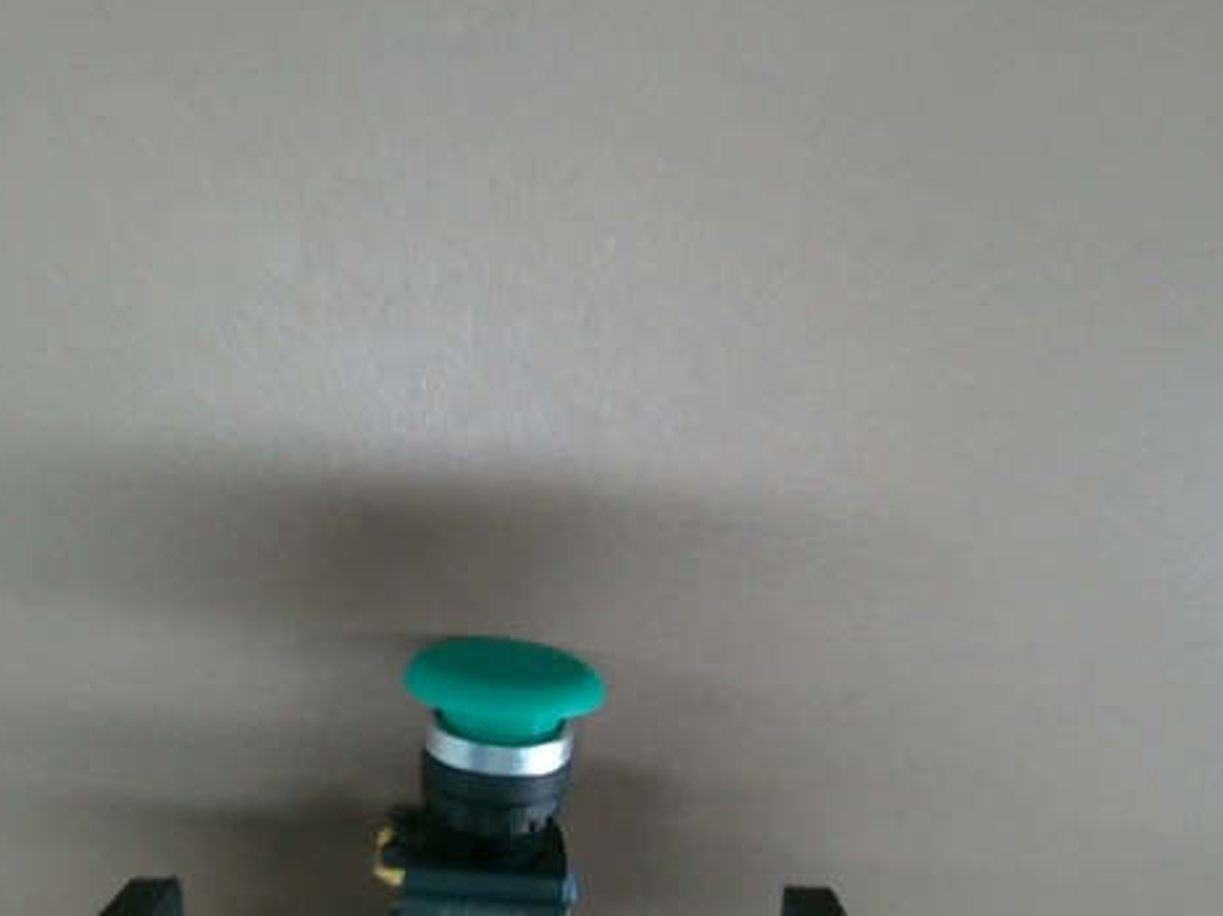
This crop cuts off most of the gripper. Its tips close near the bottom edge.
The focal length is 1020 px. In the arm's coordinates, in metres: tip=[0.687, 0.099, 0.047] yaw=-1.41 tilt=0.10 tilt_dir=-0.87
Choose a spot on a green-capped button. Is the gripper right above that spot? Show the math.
Green-capped button: at (487, 827)
Spot straight below the gripper: (487, 846)
Error right in the image: about 0.000 m
Error up in the image: about 0.004 m
Image right, in the arm's axes = (cos(yaw), sin(yaw)) = (cos(-1.41), sin(-1.41)) = (0.160, -0.987)
Image up, in the arm's axes = (-sin(yaw), cos(yaw)) = (0.987, 0.160)
Move = error right * image right + error up * image up = 0.000 * (0.160, -0.987) + 0.004 * (0.987, 0.160) = (0.004, 0.001) m
Target = tip + move = (0.687, 0.099) + (0.004, 0.001) = (0.691, 0.100) m
Length of the move = sqrt(0.004^2 + 0.001^2) = 0.004 m
Lined up (within 0.02 m)? 0.004 < 0.02, so yes
